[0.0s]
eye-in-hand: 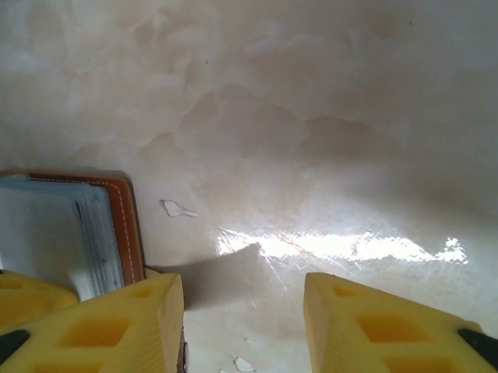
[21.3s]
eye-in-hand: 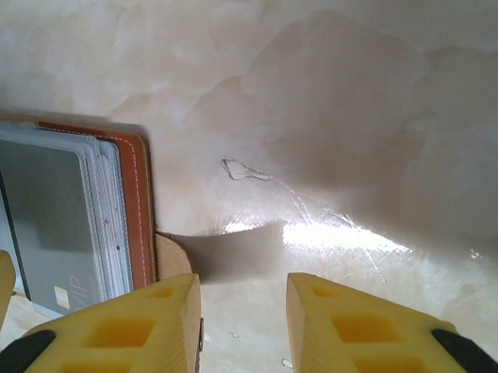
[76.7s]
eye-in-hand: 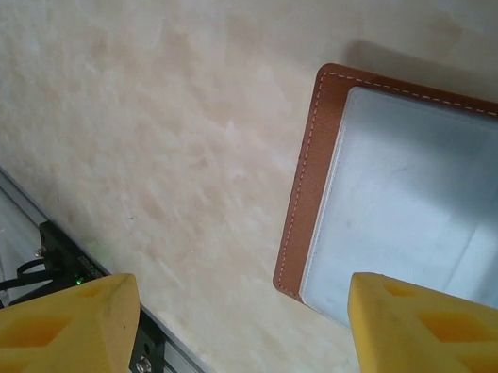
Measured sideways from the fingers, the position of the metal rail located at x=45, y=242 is 21.1 centimetres left.
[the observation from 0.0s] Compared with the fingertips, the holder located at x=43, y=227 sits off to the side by 8.7 centimetres left.
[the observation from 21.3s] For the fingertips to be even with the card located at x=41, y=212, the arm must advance 6.2 centimetres.
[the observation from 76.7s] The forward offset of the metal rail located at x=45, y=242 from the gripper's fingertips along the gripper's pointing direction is 24.5 centimetres.
